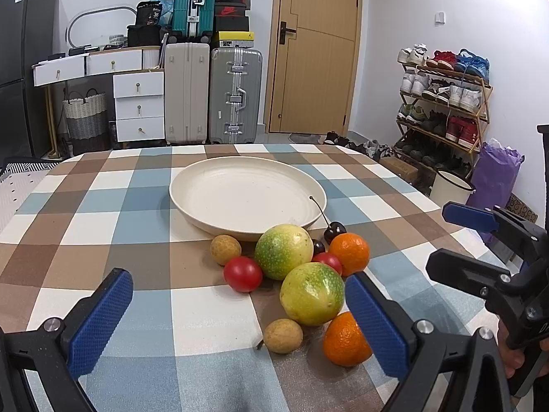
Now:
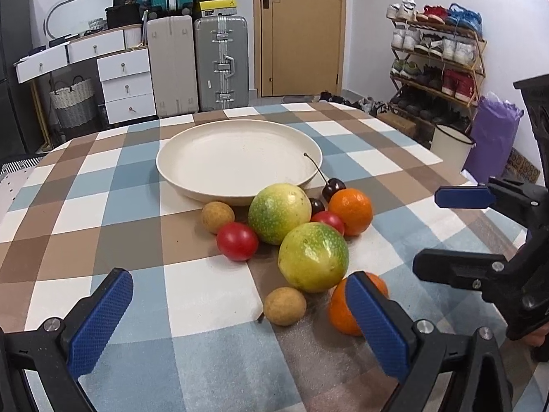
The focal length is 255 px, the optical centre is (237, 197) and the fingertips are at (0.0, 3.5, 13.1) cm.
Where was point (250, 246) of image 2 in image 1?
[255, 280]
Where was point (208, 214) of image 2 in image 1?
[217, 247]
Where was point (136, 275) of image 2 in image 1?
[144, 294]
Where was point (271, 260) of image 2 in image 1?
[272, 294]
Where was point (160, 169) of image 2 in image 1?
[173, 197]
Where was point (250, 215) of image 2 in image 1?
[257, 251]
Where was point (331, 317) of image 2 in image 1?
[324, 348]
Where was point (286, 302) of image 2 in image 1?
[285, 332]
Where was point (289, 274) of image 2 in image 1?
[290, 307]
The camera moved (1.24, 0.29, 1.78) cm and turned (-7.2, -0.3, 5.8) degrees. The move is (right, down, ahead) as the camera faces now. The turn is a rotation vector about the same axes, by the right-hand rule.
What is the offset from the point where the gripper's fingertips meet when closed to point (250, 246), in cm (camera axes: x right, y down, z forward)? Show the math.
Match in image 1: (255, 280)
Lens distortion: too large to triangulate
Estimated depth ≈ 21.6 cm
Right of the camera = (x - centre x) * depth / focal length = (250 - 237) * 21.6 / 255 = 1.1 cm
Down from the camera = (y - centre y) * depth / focal length = (246 - 197) * 21.6 / 255 = 4.2 cm
From the fingertips = (right, down, depth) - fingertips = (1.1, 4.2, 21.6) - (0.0, 3.5, 13.1) = (1.1, 0.7, 8.5) cm
Between the fingers? no
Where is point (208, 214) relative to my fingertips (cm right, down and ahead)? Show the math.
Match in image 1: (217, 247)
Lens distortion: small
Corrected for the turn = (217, 247) rotated by (7.2, 0.3, -5.8) degrees = (222, 216)
Disparity in x = 222 - 208 = 14 px
Pixels from centre = 222 - 237 = -15 px
Depth = (focal length * move right - pixels from centre * move ahead) / disparity = (255 * 1.24 - (-15) * 1.78) / 14 = (316.2 - (-26.7)) / 14 = 342.9 / 14 = 24.5 cm
Right of the camera = (x - centre x) * depth / focal length = (208 - 237) * 24.5 / 255 = -2.8 cm
Down from the camera = (y - centre y) * depth / focal length = (214 - 197) * 24.5 / 255 = 1.6 cm
From the fingertips = (right, down, depth) - fingertips = (-2.8, 1.6, 24.5) - (0.0, 3.5, 13.1) = (-2.8, -1.9, 11.4) cm
Between the fingers? no
